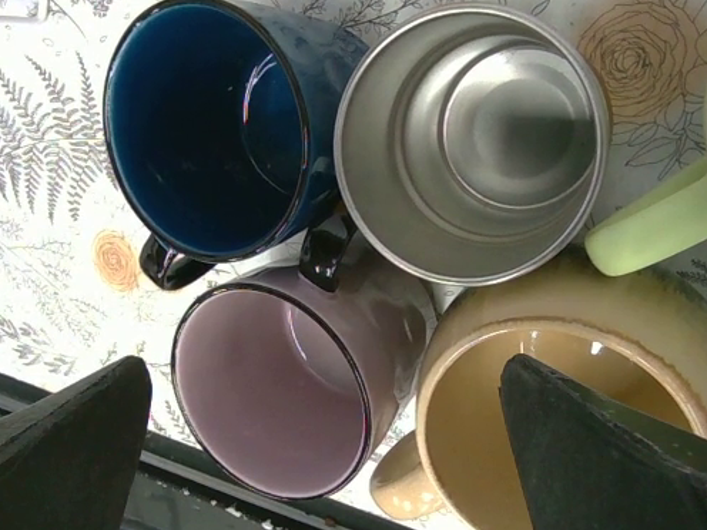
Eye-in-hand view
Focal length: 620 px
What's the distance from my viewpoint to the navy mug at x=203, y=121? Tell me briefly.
About 10.5 inches from the camera.
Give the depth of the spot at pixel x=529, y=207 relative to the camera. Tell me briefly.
9.8 inches.
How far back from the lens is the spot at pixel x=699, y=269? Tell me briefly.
The camera is 9.1 inches from the spot at pixel x=699, y=269.
